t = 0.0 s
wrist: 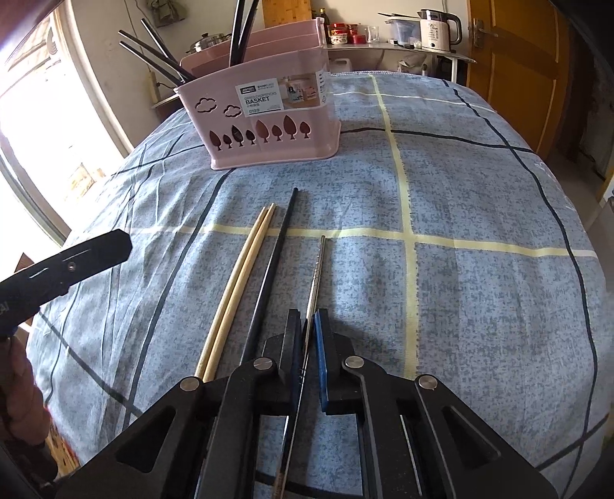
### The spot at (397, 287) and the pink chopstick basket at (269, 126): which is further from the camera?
pink chopstick basket at (269, 126)

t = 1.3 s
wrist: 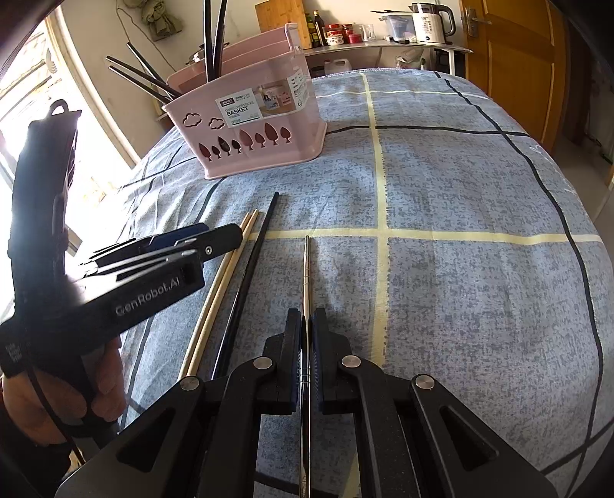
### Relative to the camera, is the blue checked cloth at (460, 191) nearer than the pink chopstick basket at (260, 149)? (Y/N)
Y.

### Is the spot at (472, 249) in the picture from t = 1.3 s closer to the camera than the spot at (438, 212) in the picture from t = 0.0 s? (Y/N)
Y.

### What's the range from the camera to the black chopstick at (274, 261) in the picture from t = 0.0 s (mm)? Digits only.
152

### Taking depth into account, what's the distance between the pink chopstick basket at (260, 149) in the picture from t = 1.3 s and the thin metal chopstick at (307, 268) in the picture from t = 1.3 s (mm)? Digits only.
148

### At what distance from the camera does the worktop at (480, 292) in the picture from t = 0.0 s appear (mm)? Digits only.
113

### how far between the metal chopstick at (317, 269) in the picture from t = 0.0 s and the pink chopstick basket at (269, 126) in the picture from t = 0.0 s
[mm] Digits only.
148

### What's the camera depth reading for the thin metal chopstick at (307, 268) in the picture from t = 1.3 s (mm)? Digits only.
146

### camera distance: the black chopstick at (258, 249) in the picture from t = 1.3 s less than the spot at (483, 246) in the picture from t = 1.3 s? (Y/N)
N.

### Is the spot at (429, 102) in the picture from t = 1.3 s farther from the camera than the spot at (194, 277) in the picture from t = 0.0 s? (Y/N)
Y.

